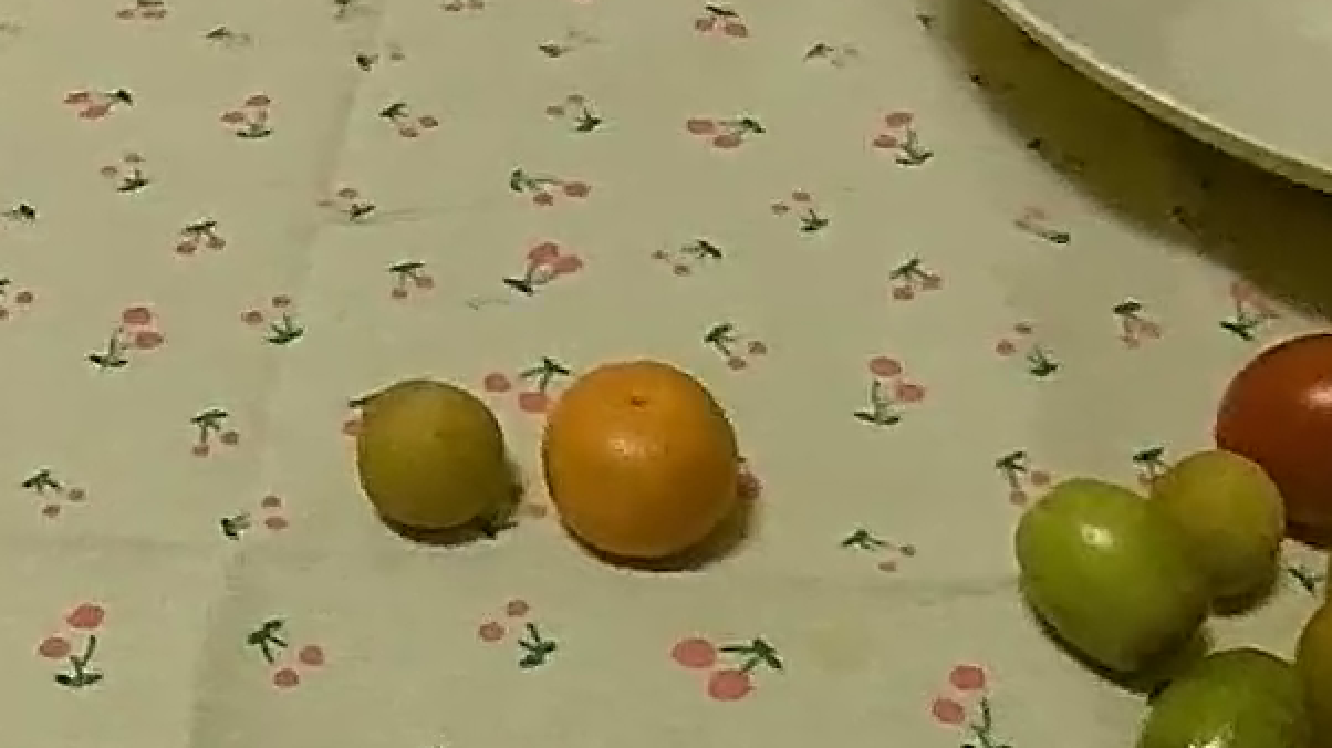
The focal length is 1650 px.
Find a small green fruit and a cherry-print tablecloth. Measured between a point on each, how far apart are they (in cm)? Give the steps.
Small green fruit: pixel (432, 454), depth ≈ 28.8 cm
Cherry-print tablecloth: pixel (211, 704), depth ≈ 27.0 cm
Difference in the image plane ≈ 5.6 cm
Depth difference = 28.8 - 27.0 = 1.8 cm
Distance = sqrt(difference in the image plane^2 + depth difference^2) = sqrt(5.6^2 + 1.8^2) = 5.9 cm
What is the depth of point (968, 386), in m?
0.33
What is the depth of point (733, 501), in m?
0.29
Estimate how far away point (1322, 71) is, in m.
0.41
